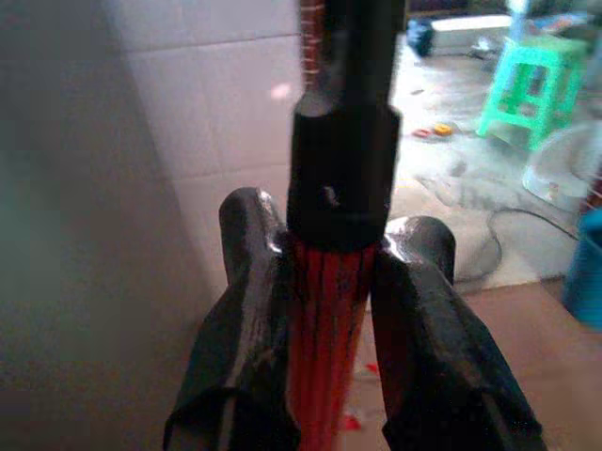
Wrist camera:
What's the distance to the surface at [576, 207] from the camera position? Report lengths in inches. About 47.5 inches.
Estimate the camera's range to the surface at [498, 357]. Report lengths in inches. About 2.4 inches.
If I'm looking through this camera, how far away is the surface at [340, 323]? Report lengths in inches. About 3.7 inches.
